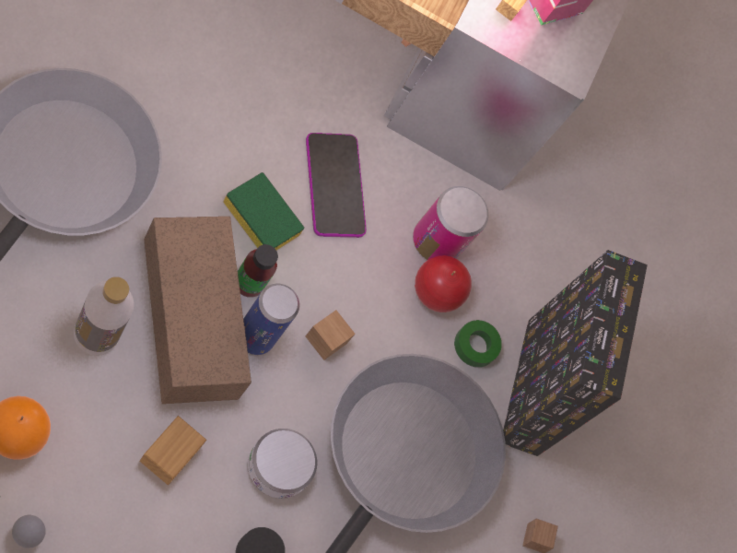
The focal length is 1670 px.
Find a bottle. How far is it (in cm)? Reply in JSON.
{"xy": [103, 316], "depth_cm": 202.2}
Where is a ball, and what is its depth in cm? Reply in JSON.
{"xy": [29, 531], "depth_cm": 199.1}
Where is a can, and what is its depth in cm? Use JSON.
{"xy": [282, 463], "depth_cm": 211.9}
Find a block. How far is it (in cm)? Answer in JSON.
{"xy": [172, 450], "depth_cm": 208.3}
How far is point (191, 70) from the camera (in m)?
2.32
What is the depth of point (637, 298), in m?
2.09
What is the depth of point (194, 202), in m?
2.25
